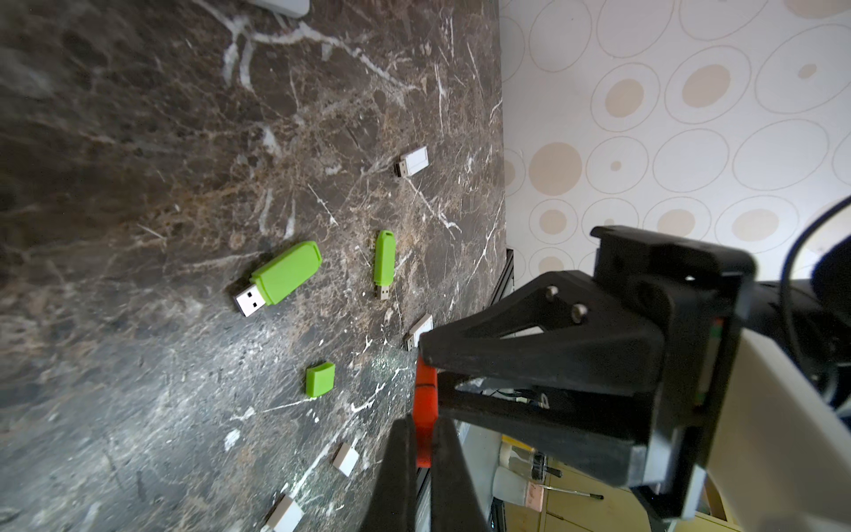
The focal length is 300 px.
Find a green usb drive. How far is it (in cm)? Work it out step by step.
Location: (294, 267)
Edges: (238, 305), (319, 252)
Size in the image = √((319 - 238)² + (305 - 252)²) = 97 px
Real size ≈ 5.2 cm
Depth = focal length · real size / size in the image = 300 · 5.2 / 97 = 16.1 cm
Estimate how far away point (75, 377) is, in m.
0.10
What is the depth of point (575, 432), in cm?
10.6
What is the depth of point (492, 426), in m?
0.12
